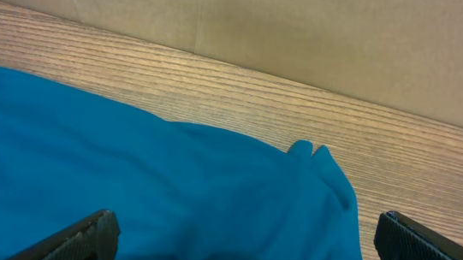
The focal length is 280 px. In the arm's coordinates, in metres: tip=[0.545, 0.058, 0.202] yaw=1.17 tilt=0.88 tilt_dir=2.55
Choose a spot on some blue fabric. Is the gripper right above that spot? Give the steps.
Blue fabric: pixel (234, 209)
Spot straight below the gripper: (201, 241)
Offset right in the image ≈ 0.032 m
Offset up in the image ≈ 0.032 m
Image right, in the arm's axes = (cos(yaw), sin(yaw)) = (cos(1.17), sin(1.17)) = (0.390, 0.921)
Image up, in the arm's axes = (-sin(yaw), cos(yaw)) = (-0.921, 0.390)
Move = offset right × image right + offset up × image up = 0.032 × (0.390, 0.921) + 0.032 × (-0.921, 0.390) = (-0.017, 0.042) m
Target = tip + move = (0.545, 0.058) + (-0.017, 0.042) = (0.528, 0.100) m
Distance to move = √((-0.017)² + 0.042²) = 0.045 m
Lined up (within 0.02 m)? 0.045 ≥ 0.02, so no
